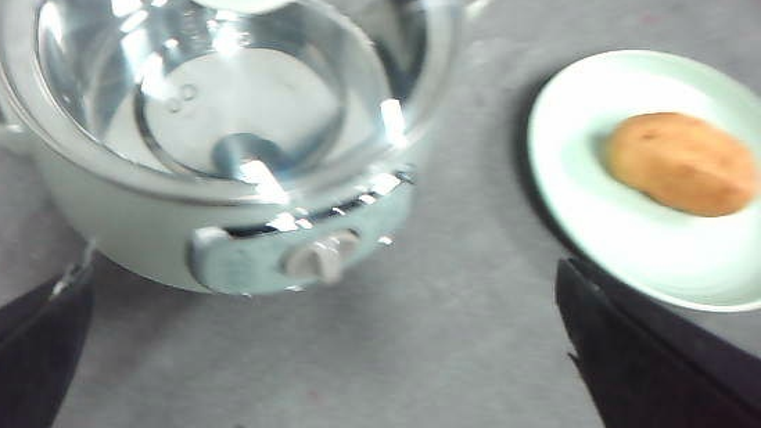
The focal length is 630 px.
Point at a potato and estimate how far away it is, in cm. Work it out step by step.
Location: (688, 164)
Edges: (662, 202), (706, 122)
Apparent span = √((706 - 662)² + (202 - 122)²) = 91 px
True span ≈ 6.2 cm
Distance = focal length × true span / apparent span = 630 × 6.2 / 91 = 42.9 cm
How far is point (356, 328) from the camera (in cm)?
38.4
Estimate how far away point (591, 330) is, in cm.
9.7
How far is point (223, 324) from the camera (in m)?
0.378
